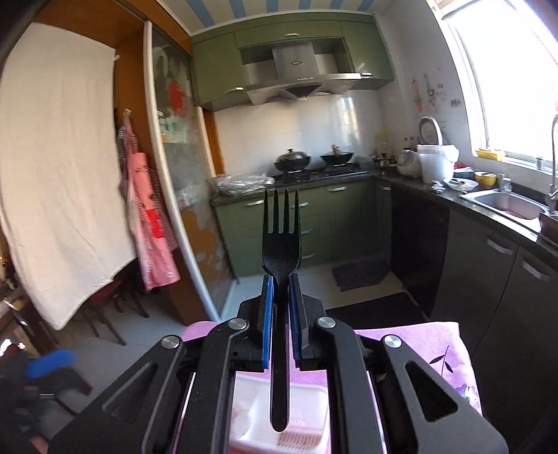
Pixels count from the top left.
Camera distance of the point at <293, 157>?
167 centimeters.
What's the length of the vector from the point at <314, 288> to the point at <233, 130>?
165 centimeters.
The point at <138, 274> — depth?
187 centimeters.
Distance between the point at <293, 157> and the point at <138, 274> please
190 centimeters.
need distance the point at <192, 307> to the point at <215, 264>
37 centimeters.
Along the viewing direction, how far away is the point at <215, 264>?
155 centimeters.
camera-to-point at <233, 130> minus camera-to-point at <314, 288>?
27 centimeters.
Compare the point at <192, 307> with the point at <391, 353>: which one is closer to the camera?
The point at <391, 353>.
